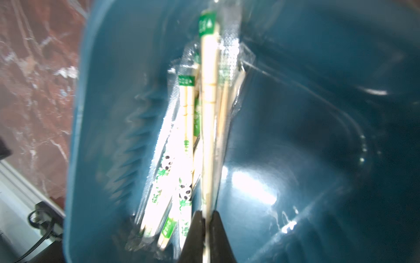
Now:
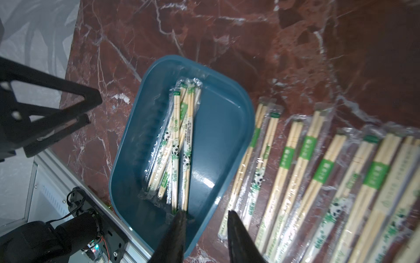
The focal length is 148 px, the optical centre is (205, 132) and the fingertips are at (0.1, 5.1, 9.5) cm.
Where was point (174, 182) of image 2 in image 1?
[183, 237]
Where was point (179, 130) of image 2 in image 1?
[193, 158]
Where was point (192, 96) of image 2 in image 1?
[224, 89]
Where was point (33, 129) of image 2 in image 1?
out of view
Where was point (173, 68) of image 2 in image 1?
[176, 12]
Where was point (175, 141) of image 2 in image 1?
[184, 179]
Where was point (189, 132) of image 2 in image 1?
[216, 165]
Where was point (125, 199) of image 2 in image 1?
[102, 260]
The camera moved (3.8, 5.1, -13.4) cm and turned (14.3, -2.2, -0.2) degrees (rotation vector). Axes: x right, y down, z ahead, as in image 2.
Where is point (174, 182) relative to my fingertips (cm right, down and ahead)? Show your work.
Same point in image 1: (183, 237)
Lens distortion: small
Without the rotation = (183, 237) rotated by (-14.3, 2.2, 0.2) degrees = (183, 305)
Disparity in y = 305 - 182 = 123 px
Pixels from centre = 305 - 132 = 173 px
Depth = (focal length × move down - pixels from centre × move ahead) / disparity = (148 × 5.1 - 173 × (-13.4)) / 123 = (754.8 - (-2318.2)) / 123 = 3073 / 123 = 25.0 cm
Right of the camera ≈ -5.3 cm
Down from the camera ≈ 7.9 cm
Offset = (right, down, depth) - fingertips = (-5.3, 7.9, 25.0) - (0.1, 5.1, 9.5) = (-5.4, 2.8, 15.5) cm
Between the fingers? no
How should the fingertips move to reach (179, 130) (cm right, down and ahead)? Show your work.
Same point in image 1: (193, 158)
Lens distortion: small
Without the rotation = (193, 158) rotated by (-14.3, 2.2, 0.2) degrees = (198, 199)
Disparity in y = 199 - 130 = 69 px
Pixels from centre = 199 - 132 = 67 px
Depth = (focal length × move down - pixels from centre × move ahead) / disparity = (148 × 5.1 - 67 × (-13.4)) / 69 = (754.8 - (-897.8)) / 69 = 1652.6 / 69 = 24.0 cm
Right of the camera = (x - centre x) × depth / focal length = (179 - 205) × 24.0 / 148 = -4.2 cm
Down from the camera = (y - centre y) × depth / focal length = (130 - 132) × 24.0 / 148 = -0.3 cm
Offset = (right, down, depth) - fingertips = (-4.2, -0.3, 24.0) - (0.1, 5.1, 9.5) = (-4.3, -5.4, 14.5) cm
Between the fingers? no
